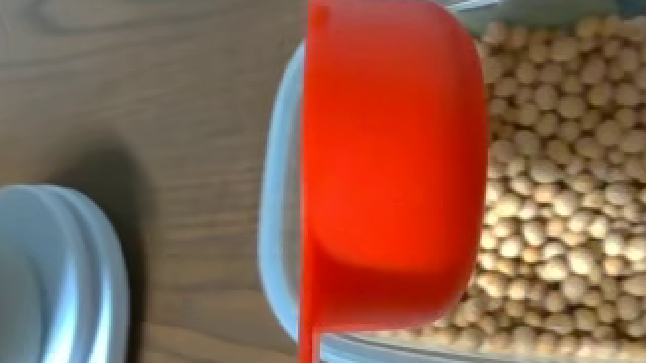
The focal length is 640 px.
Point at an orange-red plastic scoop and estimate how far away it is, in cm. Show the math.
Position in the image: (394, 79)
Edge pixels: (303, 242), (477, 246)
Apparent size = sqrt((477 - 303)^2 + (246 - 242)^2) = 174 px
True size ≈ 2.8 cm
Distance from the camera = focal length * true size / apparent size = 640 * 2.8 / 174 = 10.3 cm
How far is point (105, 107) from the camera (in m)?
0.383
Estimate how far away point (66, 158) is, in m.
0.399
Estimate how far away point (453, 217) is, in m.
0.099
